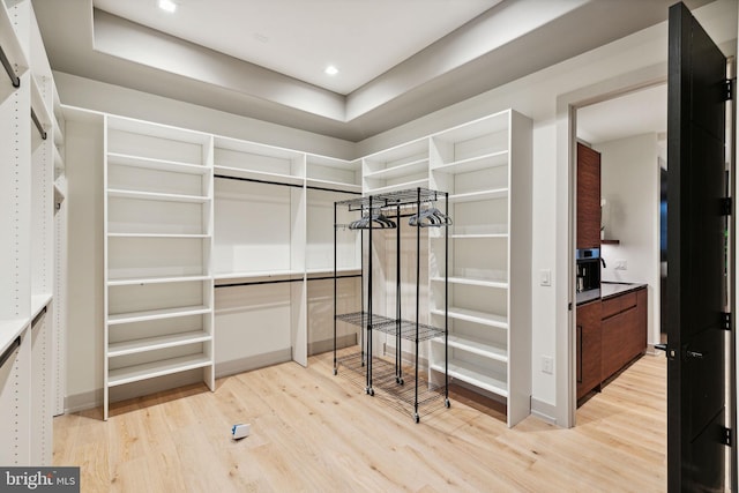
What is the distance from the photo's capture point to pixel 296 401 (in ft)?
9.66

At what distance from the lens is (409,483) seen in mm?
1951

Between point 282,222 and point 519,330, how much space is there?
2564mm

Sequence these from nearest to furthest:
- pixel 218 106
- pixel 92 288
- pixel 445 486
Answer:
pixel 445 486, pixel 92 288, pixel 218 106

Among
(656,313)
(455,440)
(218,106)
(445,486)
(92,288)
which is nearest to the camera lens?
(445,486)

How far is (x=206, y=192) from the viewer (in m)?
3.14

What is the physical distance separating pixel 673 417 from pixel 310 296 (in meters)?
3.28

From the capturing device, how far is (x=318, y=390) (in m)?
3.15

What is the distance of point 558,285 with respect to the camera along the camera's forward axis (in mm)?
2549

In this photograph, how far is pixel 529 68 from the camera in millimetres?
2629

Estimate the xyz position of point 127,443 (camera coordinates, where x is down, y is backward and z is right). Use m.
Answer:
(1.31, -2.32, -1.60)

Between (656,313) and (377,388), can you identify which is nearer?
(377,388)

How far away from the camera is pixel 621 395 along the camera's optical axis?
10.0 ft

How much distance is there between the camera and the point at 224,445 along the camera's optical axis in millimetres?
2322

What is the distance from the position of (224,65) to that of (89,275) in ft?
6.66

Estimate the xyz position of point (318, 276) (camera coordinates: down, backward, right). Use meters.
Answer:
(0.35, -4.04, -0.59)

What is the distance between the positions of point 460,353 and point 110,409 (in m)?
2.94

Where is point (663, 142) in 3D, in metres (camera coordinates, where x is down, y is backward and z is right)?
(-1.30, -4.38, 3.68)

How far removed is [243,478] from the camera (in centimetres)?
200

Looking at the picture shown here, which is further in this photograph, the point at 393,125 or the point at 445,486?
the point at 393,125

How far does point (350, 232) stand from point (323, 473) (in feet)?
8.91

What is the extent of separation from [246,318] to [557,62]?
352 centimetres

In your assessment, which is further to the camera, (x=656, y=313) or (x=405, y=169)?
(x=656, y=313)
